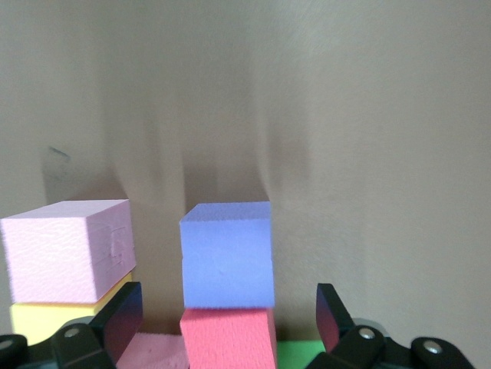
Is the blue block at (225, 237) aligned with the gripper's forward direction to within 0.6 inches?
No.
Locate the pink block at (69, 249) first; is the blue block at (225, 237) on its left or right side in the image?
Right.
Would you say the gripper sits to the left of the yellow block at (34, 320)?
No.
